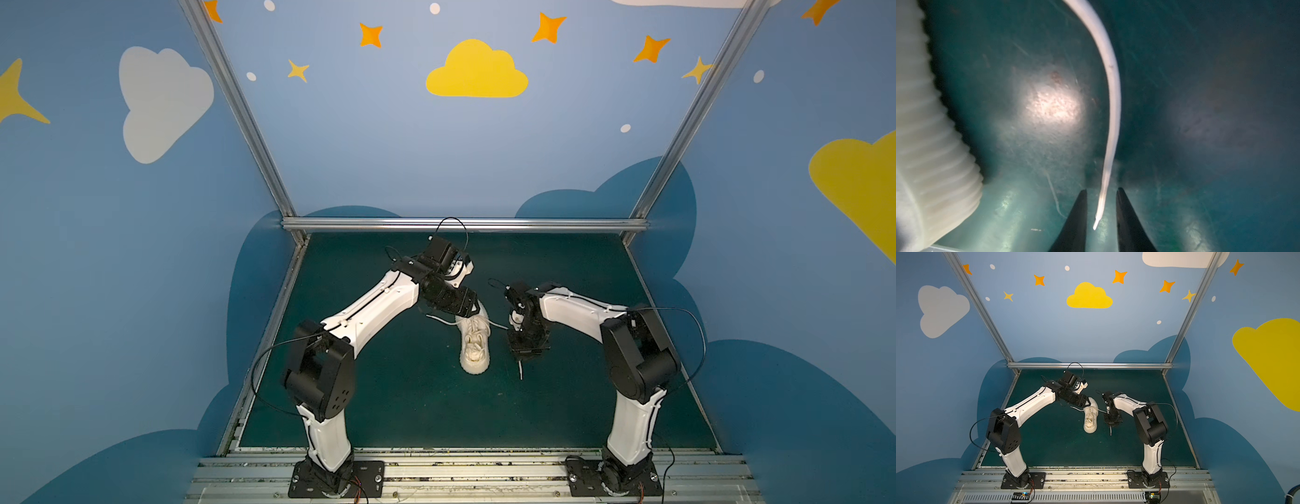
which way to nudge the arm for the ribbed sole at (935, 152), left or right

left

In camera terms, does the TCP go up or down to point at the ribbed sole at (935, 152)?

up

what depth is the ribbed sole at (935, 152) at

0.074 m

